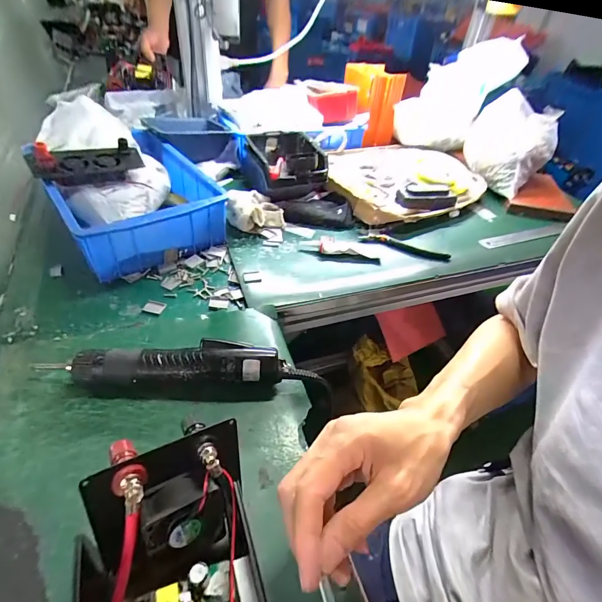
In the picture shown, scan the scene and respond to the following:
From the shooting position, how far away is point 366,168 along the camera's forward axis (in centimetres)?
71.3

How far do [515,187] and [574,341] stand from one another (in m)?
0.50

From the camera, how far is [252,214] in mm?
540

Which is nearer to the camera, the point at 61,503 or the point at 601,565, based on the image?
the point at 601,565

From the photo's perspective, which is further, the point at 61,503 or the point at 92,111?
the point at 92,111

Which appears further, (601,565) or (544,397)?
(544,397)

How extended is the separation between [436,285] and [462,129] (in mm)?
433

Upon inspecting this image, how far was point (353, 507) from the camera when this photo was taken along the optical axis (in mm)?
220

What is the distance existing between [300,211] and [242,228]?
4.19 inches

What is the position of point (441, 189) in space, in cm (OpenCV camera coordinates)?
(24.8, -19.6, 63.5)

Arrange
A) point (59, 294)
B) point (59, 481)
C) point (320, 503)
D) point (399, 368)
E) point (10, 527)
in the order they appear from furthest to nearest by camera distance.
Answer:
1. point (399, 368)
2. point (59, 294)
3. point (59, 481)
4. point (10, 527)
5. point (320, 503)

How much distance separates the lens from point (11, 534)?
0.26 metres

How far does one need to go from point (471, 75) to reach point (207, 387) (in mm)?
773

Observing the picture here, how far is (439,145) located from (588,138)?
1.05 m

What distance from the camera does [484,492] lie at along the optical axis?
390 millimetres

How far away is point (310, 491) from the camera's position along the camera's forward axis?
210 mm

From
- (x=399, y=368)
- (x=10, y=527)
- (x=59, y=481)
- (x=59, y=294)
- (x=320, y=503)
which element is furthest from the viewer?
(x=399, y=368)

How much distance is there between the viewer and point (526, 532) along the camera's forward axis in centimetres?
31.8

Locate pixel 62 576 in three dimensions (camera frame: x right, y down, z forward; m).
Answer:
(-0.163, 0.189, 0.247)

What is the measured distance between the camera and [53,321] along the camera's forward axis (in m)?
0.41

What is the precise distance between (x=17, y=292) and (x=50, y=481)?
247mm

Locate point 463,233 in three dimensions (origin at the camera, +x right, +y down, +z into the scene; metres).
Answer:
(0.286, -0.119, 0.636)

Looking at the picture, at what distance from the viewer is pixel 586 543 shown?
0.24m
